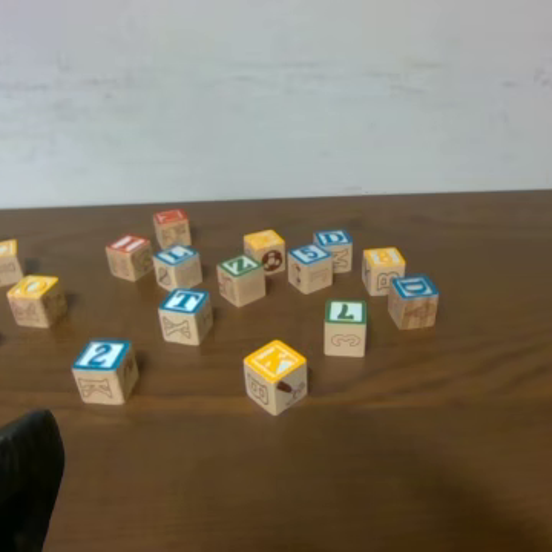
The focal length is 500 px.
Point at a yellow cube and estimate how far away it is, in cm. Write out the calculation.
Position in the image: (262, 243)
Endpoints: (244, 252), (284, 252)
Span in pixels = 284 - 244 = 40 px
Physical span: about 3.6 cm
Distance from the camera = focal length * physical span / span in pixels = 500 * 3.6 / 40 = 45.0 cm
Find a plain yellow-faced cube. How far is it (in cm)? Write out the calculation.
Position in the image: (382, 266)
Endpoints: (384, 249), (384, 295)
Span in pixels = 295 - 249 = 46 px
Physical span: about 3.9 cm
Distance from the camera = focal length * physical span / span in pixels = 500 * 3.9 / 46 = 42.4 cm
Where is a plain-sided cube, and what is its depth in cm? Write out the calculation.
Position in the image: (106, 370)
Endpoints: (72, 371), (137, 371)
Span in pixels = 137 - 72 = 65 px
Physical span: about 4.0 cm
Distance from the camera = focal length * physical span / span in pixels = 500 * 4.0 / 65 = 30.8 cm
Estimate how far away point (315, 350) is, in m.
0.374
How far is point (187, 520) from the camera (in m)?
0.258
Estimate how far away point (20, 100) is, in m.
0.542
